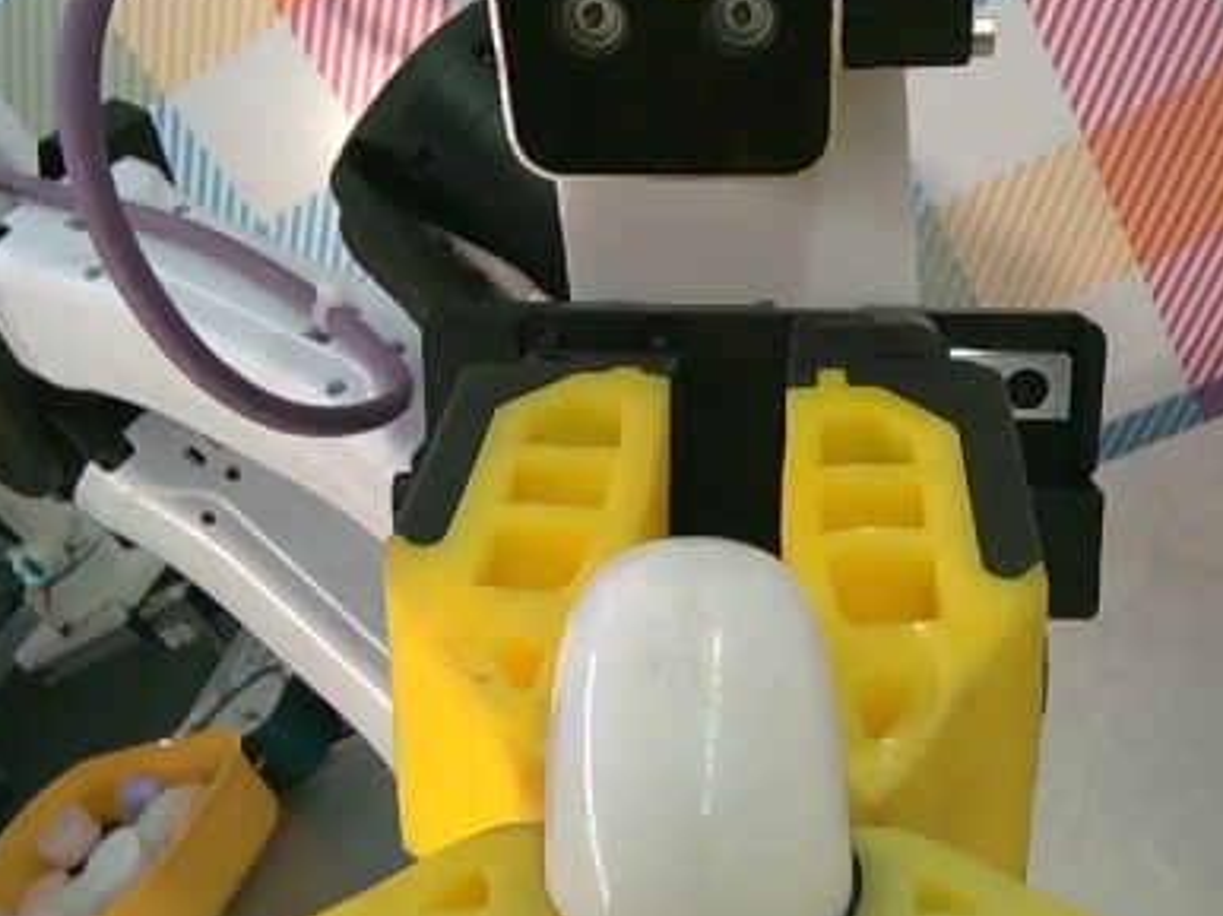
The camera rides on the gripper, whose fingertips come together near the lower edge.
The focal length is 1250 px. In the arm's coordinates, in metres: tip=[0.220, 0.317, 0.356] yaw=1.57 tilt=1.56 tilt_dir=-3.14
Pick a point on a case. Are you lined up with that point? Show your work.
Case: at (698, 863)
Spot straight below the gripper: (702, 908)
Error right in the picture ~ 0.008 m
Error up in the picture ~ -0.013 m (measured in the arm's xy plane; from this camera angle, the point appears above the landing spot)
Picture right, in the arm's axes = (cos(yaw), sin(yaw)) = (cos(1.57), sin(1.57)) = (0.001, 1.000)
Picture up, in the arm's axes = (-sin(yaw), cos(yaw)) = (-1.000, 0.001)
Move = error right * picture right + error up * picture up = 0.008 * (0.001, 1.000) + (-0.013) * (-1.000, 0.001) = (0.013, 0.008) m
Target = tip + move = (0.220, 0.317) + (0.013, 0.008) = (0.233, 0.325) m
Length of the move = sqrt(0.013**2 + 0.008**2) = 0.015 m
Lined up (within 0.02 m)? 0.015 < 0.02, so yes
